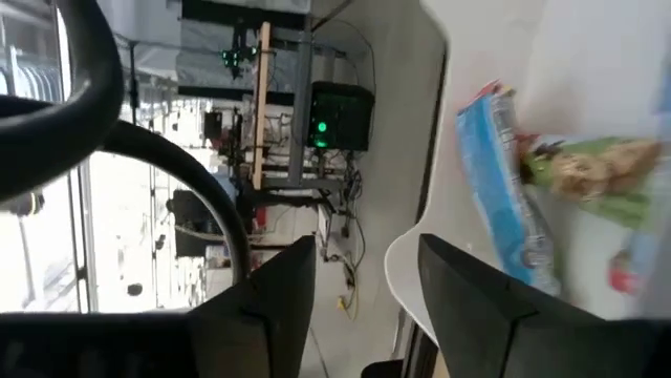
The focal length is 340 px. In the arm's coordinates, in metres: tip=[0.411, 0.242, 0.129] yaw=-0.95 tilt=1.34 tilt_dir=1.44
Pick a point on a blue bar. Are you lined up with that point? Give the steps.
Blue bar: at (503, 189)
Spot straight below the gripper: (623, 267)
Error right in the picture ≈ -0.026 m
Error up in the picture ≈ 0.042 m
Picture right, in the arm's axes = (cos(yaw), sin(yaw)) = (cos(-0.95), sin(-0.95)) = (0.582, -0.813)
Picture up, in the arm's axes = (-sin(yaw), cos(yaw)) = (0.813, 0.582)
Move = error right × picture right + error up × picture up = -0.026 × (0.582, -0.813) + 0.042 × (0.813, 0.582) = (0.019, 0.046) m
Target = tip + move = (0.411, 0.242) + (0.019, 0.046) = (0.430, 0.288) m
Distance to move = √(0.019² + 0.046²) = 0.050 m
Lined up (within 0.02 m)? 0.050 ≥ 0.02, so no
